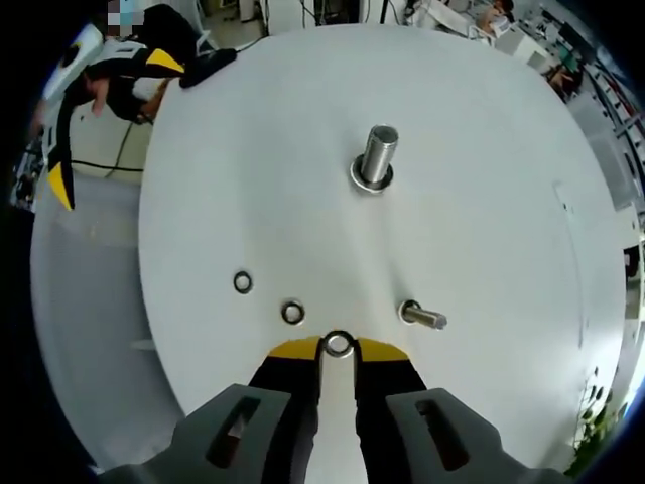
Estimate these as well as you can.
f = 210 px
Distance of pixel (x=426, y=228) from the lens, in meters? Somewhere near 0.170 meters.
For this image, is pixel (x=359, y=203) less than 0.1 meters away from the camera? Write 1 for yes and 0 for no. 0
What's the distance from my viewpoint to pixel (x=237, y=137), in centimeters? I'd say 19.3 centimeters.
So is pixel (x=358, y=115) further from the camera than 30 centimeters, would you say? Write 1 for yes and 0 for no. 0
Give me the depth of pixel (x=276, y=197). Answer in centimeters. 17.8 centimeters or so.
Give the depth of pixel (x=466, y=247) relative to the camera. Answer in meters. 0.166 meters from the camera.
